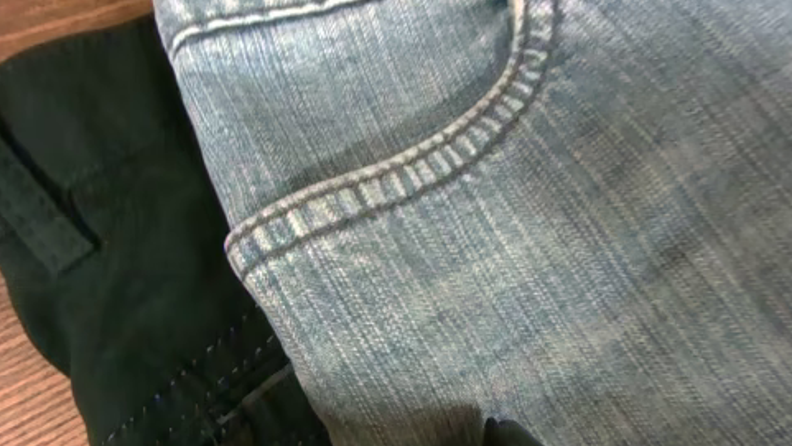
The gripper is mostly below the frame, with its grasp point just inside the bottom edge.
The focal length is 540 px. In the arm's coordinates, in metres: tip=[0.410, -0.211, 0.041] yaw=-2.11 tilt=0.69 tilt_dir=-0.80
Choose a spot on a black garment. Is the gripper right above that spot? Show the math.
Black garment: at (55, 140)
Spot straight below the gripper: (356, 429)
Offset right in the image ~ -0.071 m
Offset up in the image ~ 0.065 m
Image right, in the arm's axes = (cos(yaw), sin(yaw)) = (cos(-2.11), sin(-2.11)) = (-0.513, -0.858)
Image up, in the arm's axes = (-sin(yaw), cos(yaw)) = (0.858, -0.513)
Move = offset right * image right + offset up * image up = -0.071 * (-0.513, -0.858) + 0.065 * (0.858, -0.513) = (0.092, 0.028) m
Target = tip + move = (0.410, -0.211) + (0.092, 0.028) = (0.502, -0.183) m
Distance to move = sqrt(0.092**2 + 0.028**2) = 0.096 m
Lined up (within 0.02 m)? 0.096 >= 0.02, so no
